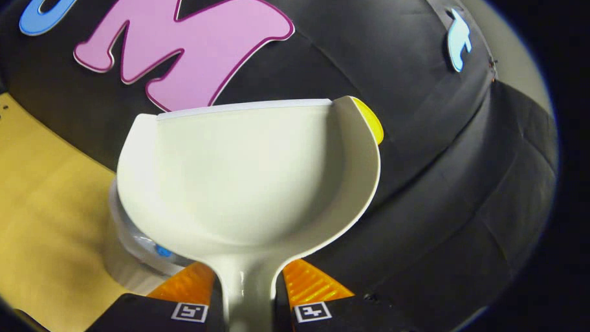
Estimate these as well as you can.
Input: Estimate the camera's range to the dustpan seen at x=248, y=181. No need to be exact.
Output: Close to 16cm.
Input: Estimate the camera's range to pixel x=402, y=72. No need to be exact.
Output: Close to 39cm.
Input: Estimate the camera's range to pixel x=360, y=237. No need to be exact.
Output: Close to 65cm.
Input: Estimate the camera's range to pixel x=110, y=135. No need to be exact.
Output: Close to 34cm.
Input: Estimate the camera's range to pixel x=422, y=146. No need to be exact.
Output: Close to 55cm.
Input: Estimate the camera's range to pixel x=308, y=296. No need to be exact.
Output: Close to 8cm.
